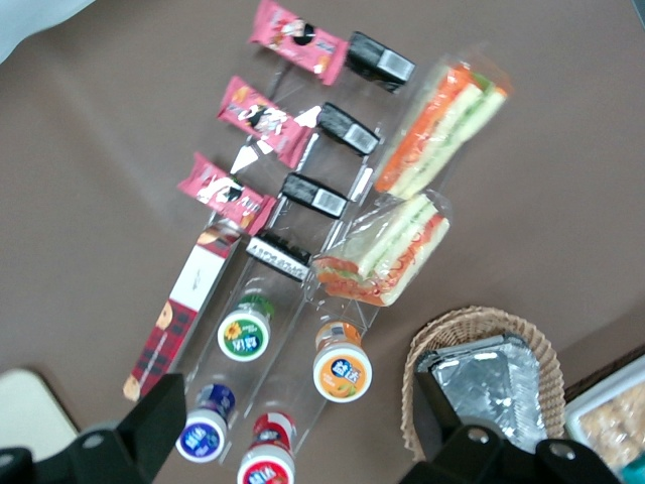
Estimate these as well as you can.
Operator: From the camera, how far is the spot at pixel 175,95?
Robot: roughly 54.2 cm
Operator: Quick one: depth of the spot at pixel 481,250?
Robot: roughly 58.0 cm
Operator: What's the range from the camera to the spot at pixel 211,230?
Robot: roughly 49.0 cm
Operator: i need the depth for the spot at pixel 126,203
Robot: roughly 56.1 cm
